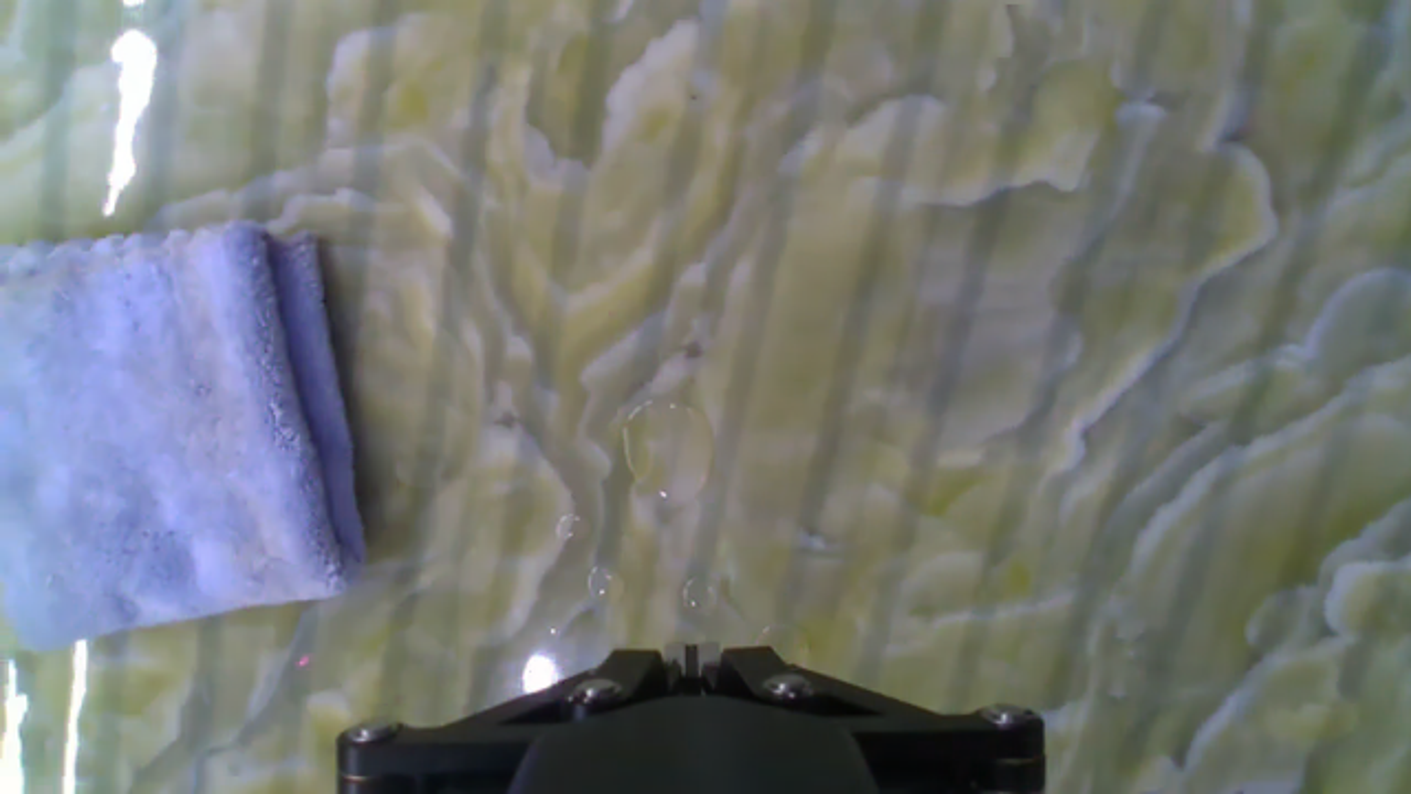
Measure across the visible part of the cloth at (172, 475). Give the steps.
Actual size ≈ 15.2 cm
Opposite edges: (148, 237), (187, 619)
Size in pixels = √((187 − 148)² + (619 − 237)²) = 384 px
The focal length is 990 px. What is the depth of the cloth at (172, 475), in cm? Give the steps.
Depth = focal length × actual size / size in pixels = 990 × 15.2 / 384 = 39.2 cm
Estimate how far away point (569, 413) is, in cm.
40.5
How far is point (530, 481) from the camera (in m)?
0.412
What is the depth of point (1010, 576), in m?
0.417
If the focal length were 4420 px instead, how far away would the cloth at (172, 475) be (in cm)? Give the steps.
Depth = focal length × actual size / size in pixels = 4420 × 15.2 / 384 = 175.0 cm
